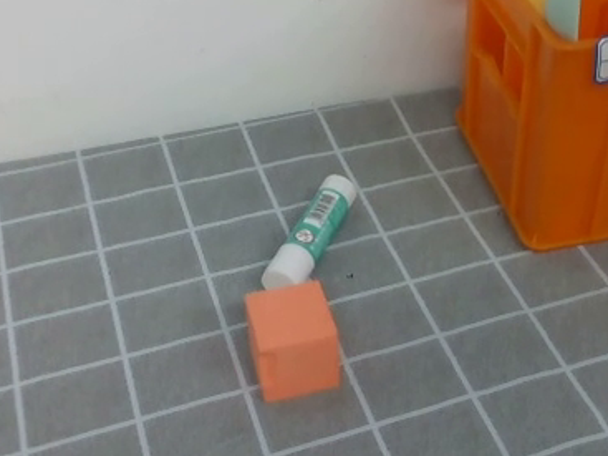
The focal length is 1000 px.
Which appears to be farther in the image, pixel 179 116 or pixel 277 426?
pixel 179 116

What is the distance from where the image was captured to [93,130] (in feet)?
2.064

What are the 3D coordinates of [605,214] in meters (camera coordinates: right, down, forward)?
(0.162, -0.007, 0.528)

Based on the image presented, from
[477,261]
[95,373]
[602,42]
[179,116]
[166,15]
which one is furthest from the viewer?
[179,116]

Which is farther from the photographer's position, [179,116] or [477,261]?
[179,116]

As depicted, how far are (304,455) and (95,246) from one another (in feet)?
0.603

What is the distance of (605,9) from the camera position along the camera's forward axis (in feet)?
1.741

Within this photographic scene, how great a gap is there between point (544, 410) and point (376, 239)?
0.467 ft

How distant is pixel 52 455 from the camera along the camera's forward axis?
1.496 feet

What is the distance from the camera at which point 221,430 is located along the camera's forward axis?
18.17 inches

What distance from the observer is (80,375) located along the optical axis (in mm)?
490

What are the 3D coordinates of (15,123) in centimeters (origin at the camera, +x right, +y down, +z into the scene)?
(-17.1, -6.3, 61.4)

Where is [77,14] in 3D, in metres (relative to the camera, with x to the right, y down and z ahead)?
(-0.128, -0.122, 0.580)

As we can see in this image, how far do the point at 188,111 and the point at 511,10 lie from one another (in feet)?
0.740

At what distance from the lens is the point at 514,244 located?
548mm

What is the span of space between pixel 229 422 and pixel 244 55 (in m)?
0.252

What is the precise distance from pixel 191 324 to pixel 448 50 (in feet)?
0.877

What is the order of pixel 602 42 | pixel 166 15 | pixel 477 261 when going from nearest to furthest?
pixel 602 42 → pixel 477 261 → pixel 166 15

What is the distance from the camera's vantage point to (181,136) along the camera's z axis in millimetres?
636

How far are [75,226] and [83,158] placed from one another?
0.213 feet

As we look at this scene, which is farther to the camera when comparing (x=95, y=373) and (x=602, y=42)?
(x=95, y=373)

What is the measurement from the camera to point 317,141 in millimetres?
628

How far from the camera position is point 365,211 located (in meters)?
0.574
